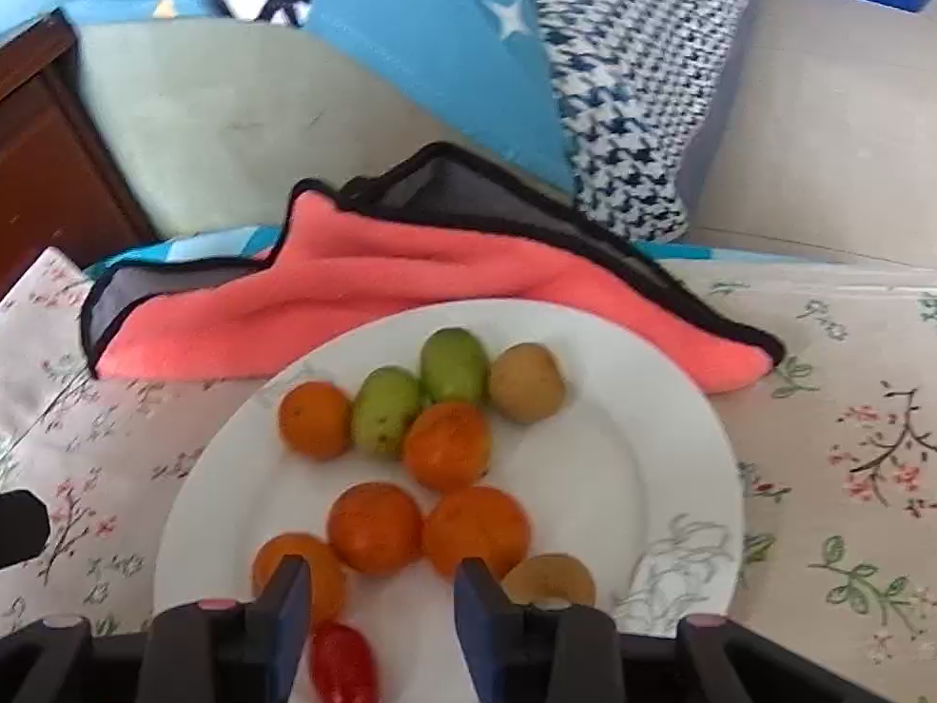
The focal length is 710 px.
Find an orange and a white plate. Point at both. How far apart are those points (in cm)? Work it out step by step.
Orange: at (377, 520), depth: about 22.1 cm
White plate: at (625, 481), depth: about 22.2 cm
Gap in the image plane: about 8.2 cm
Depth gap = 22.2 - 22.1 = 0.1 cm
Total distance = sqrt(gap in the image plane^2 + depth gap^2) = sqrt(8.2^2 + 0.1^2) = 8.2 cm
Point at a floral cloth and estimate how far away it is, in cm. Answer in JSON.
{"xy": [932, 481], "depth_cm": 18.5}
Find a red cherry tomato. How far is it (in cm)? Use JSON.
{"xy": [345, 674], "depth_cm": 19.5}
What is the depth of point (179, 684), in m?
0.073
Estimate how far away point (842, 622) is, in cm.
17.2
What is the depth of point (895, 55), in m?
0.931
